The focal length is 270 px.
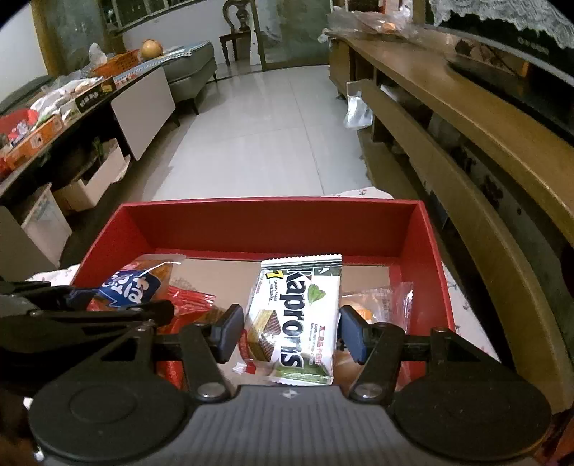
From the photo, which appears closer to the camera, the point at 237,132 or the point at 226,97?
the point at 237,132

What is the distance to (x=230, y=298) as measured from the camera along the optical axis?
23.0cm

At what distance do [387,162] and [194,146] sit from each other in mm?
849

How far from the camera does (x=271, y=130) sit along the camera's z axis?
1.08 metres

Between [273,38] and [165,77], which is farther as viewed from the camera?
[273,38]

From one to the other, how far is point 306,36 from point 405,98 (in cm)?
217.7

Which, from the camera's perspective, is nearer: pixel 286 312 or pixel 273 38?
pixel 286 312

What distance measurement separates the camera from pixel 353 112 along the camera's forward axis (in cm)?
74.0

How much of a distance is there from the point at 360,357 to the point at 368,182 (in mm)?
739

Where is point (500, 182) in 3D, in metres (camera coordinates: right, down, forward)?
(0.242, -0.076, 0.229)

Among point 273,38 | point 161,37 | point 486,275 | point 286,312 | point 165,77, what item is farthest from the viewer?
point 161,37

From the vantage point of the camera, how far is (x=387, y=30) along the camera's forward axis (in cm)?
61.1

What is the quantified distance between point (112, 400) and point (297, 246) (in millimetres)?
207

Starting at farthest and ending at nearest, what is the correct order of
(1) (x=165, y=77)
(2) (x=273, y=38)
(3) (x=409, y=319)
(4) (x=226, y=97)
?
(2) (x=273, y=38) → (4) (x=226, y=97) → (1) (x=165, y=77) → (3) (x=409, y=319)

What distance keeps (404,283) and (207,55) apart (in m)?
1.97

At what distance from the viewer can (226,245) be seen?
0.835ft

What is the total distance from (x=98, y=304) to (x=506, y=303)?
0.34 meters

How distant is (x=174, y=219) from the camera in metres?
0.24

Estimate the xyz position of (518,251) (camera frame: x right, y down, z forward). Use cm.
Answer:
(21.0, 0.3, 17.7)

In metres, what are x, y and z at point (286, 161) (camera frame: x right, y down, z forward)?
(-0.009, -0.302, 0.890)

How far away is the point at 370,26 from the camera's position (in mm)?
632

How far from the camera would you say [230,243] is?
250 millimetres

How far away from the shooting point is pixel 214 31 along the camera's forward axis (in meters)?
2.45
